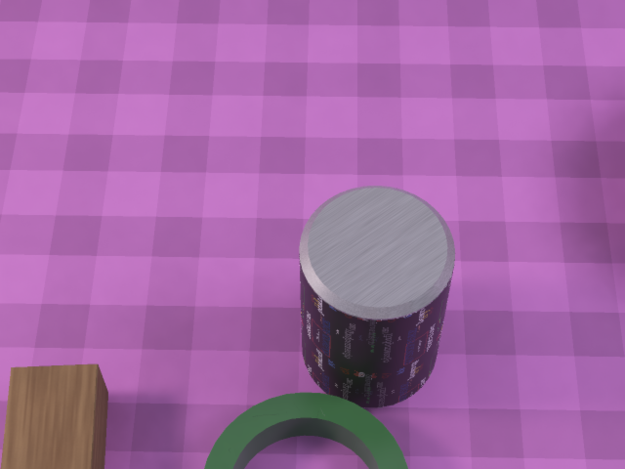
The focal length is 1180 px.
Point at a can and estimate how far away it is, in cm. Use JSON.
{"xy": [374, 293], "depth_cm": 54.2}
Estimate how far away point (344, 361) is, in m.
0.585
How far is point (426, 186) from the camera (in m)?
0.706
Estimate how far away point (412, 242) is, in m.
0.557
